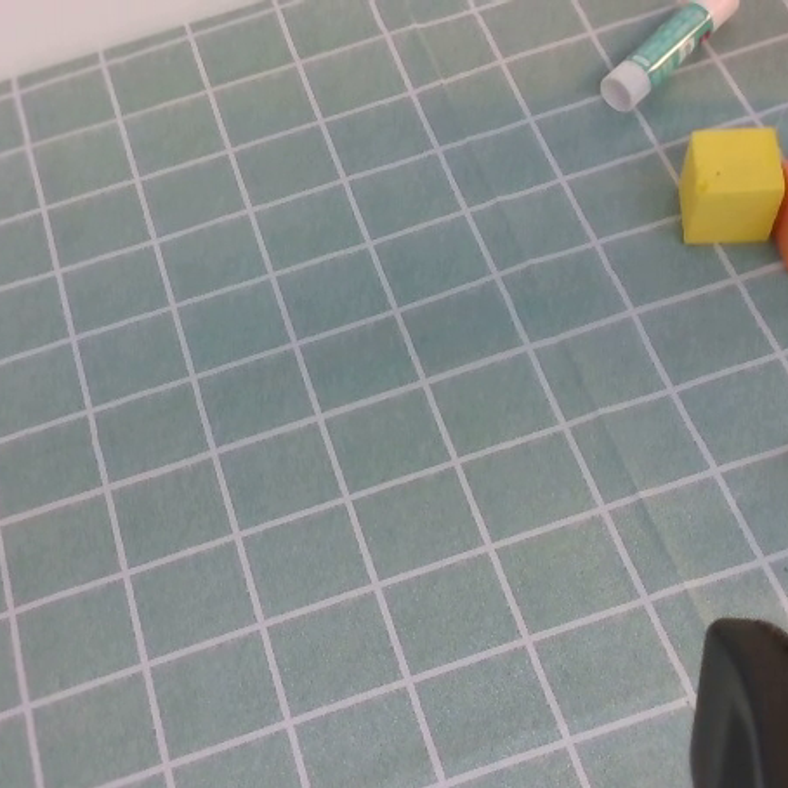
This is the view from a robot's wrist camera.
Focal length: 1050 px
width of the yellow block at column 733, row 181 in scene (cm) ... 4.5
